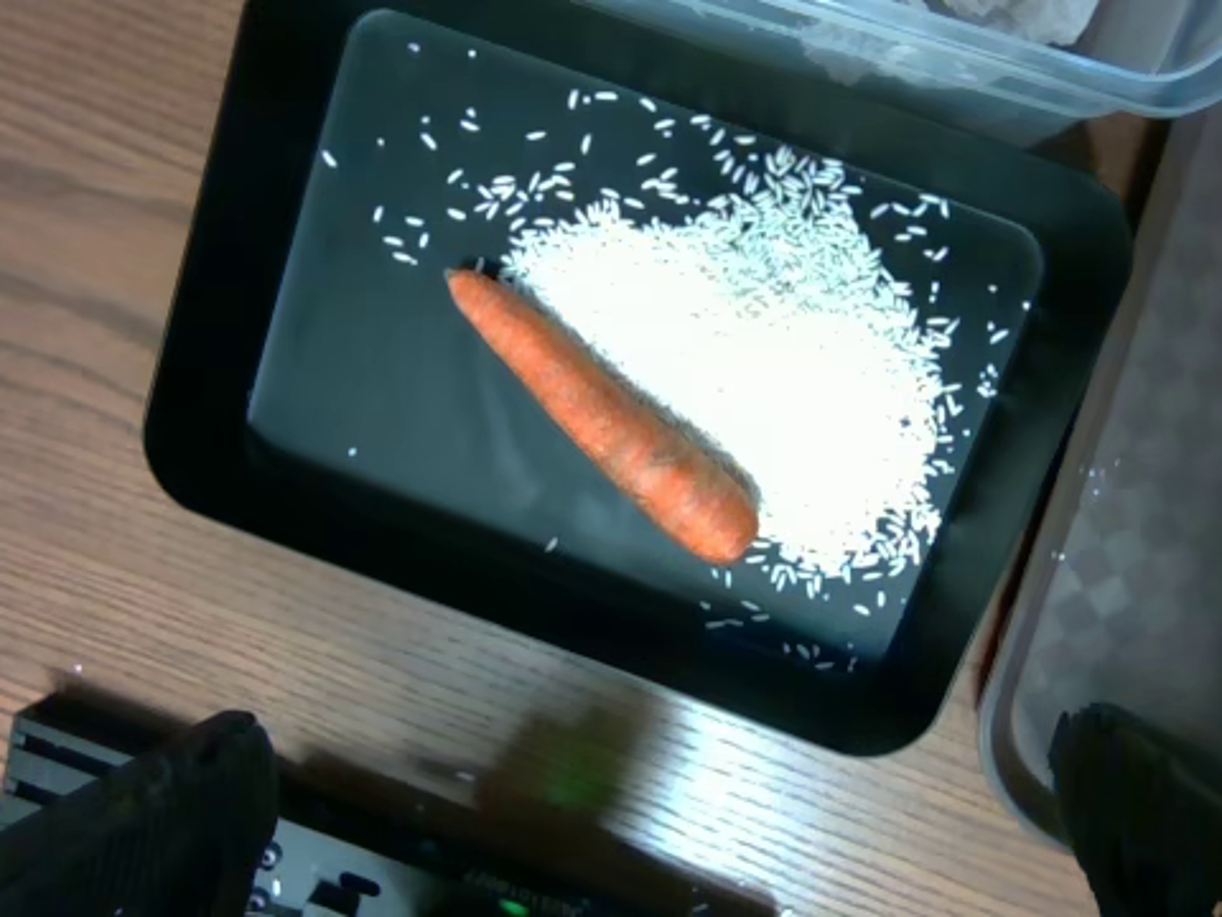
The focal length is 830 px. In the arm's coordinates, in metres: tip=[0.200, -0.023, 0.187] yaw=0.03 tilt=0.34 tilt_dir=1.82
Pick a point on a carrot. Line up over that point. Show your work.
Carrot: pixel (688, 495)
Spot straight below the gripper: (694, 498)
Error right in the image ≈ -0.001 m
Error up in the image ≈ 0.001 m
Image right, in the arm's axes = (cos(yaw), sin(yaw)) = (cos(0.03), sin(0.03)) = (1.000, 0.030)
Image up, in the arm's axes = (-sin(yaw), cos(yaw)) = (-0.030, 1.000)
Move = error right * image right + error up * image up = -0.001 * (1.000, 0.030) + 0.001 * (-0.030, 1.000) = (-0.001, 0.001) m
New position = tip + move = (0.200, -0.023) + (-0.001, 0.001) = (0.199, -0.022) m
Length of the move = sqrt((-0.001)^2 + 0.001^2) = 0.001 m
Lined up already (within 0.02 m)? 0.001 < 0.02, so yes
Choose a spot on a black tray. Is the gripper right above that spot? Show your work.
Black tray: pixel (253, 424)
Spot straight below the gripper: (694, 498)
Error right in the image ≈ -0.164 m
Error up in the image ≈ 0.019 m
Image right, in the arm's axes = (cos(yaw), sin(yaw)) = (cos(0.03), sin(0.03)) = (1.000, 0.030)
Image up, in the arm's axes = (-sin(yaw), cos(yaw)) = (-0.030, 1.000)
Move = error right * image right + error up * image up = -0.164 * (1.000, 0.030) + 0.019 * (-0.030, 1.000) = (-0.165, 0.014) m
New position = tip + move = (0.200, -0.023) + (-0.165, 0.014) = (0.035, -0.009) m
Length of the move = sqrt((-0.165)^2 + 0.014^2) = 0.166 m
Lined up (within 0.02 m)? 0.166 >= 0.02, so no
